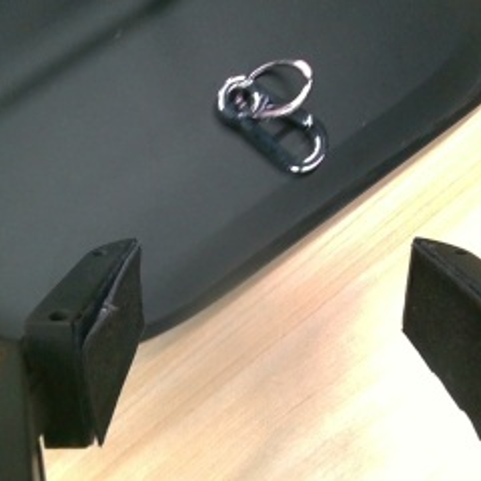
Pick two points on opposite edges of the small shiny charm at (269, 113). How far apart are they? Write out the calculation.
Actual span ≈ 4.3 cm
Edges: (259, 66), (282, 168)
Span in the image = √((282 - 259)² + (168 - 66)²) = 105 px
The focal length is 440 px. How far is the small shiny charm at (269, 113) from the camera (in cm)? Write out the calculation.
Distance from the camera = focal length × actual span / span in the image = 440 × 4.3 / 105 = 18.0 cm
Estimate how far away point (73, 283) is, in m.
0.081
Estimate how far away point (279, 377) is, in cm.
17.0
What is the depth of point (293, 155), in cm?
17.7
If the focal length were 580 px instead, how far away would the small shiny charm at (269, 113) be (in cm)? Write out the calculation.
Distance from the camera = focal length × actual span / span in the image = 580 × 4.3 / 105 = 23.8 cm
